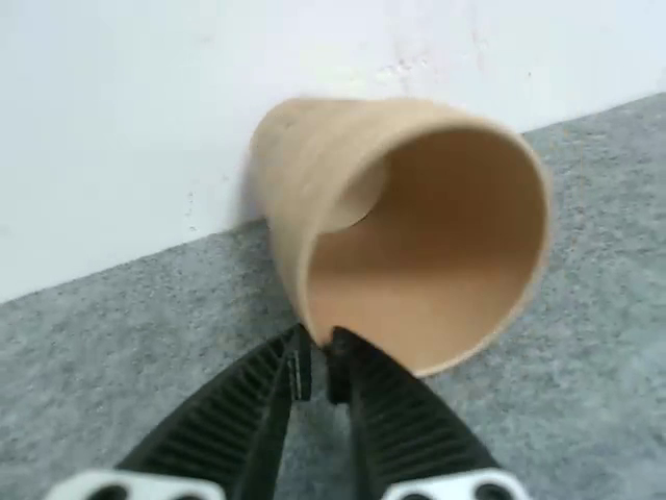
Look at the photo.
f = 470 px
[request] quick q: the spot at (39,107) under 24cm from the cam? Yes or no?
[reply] Yes.
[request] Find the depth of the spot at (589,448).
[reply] The spot at (589,448) sits about 11.5cm away.
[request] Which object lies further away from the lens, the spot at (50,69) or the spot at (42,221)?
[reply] The farther one is the spot at (42,221).
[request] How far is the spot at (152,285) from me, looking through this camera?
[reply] Approximately 20.9cm.
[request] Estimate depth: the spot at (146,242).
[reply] It's roughly 22.8cm from the lens.
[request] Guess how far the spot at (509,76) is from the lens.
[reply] 24.0cm from the camera.
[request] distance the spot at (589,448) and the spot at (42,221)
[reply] It's about 22.4cm.
